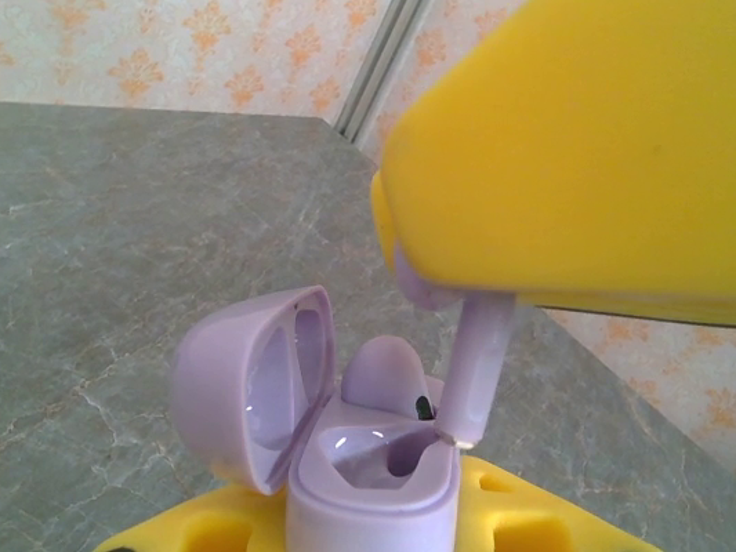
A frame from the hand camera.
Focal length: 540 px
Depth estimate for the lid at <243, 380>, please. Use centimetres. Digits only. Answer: 5.9
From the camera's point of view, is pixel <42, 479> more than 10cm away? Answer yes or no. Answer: Yes
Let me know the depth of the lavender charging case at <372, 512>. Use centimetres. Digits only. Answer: 5.5
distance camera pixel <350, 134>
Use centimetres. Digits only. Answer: 83.7
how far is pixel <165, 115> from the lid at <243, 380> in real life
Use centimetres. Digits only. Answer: 61.6
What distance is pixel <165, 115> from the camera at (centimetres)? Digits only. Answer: 60.6
